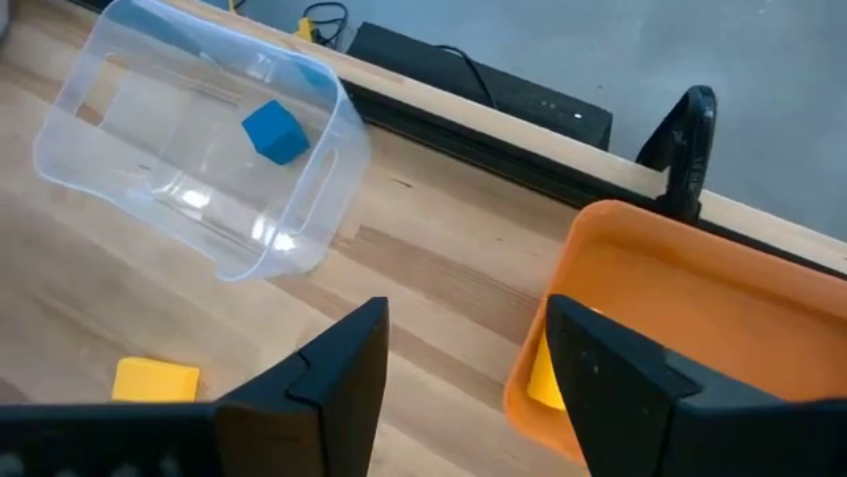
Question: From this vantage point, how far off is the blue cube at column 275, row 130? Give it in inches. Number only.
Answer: 12.1

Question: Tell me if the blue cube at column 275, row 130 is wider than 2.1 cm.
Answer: yes

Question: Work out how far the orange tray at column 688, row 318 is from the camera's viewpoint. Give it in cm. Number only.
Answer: 26.5

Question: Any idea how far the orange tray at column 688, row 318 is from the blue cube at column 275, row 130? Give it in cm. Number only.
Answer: 30.2

